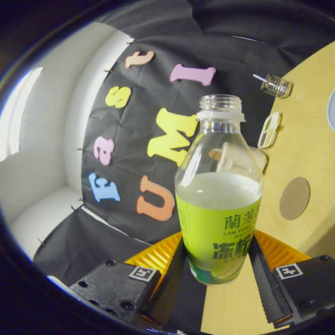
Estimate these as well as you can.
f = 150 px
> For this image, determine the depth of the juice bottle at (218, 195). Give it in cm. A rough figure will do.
7
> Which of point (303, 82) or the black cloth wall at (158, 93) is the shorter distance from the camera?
point (303, 82)
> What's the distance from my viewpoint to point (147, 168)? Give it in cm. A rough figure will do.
100
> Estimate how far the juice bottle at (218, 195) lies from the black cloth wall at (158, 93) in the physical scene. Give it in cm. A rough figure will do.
99
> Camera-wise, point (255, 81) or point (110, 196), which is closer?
point (255, 81)
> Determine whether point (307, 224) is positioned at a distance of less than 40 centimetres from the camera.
Yes
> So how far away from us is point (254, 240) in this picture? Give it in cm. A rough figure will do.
9
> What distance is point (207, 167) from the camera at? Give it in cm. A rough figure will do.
8
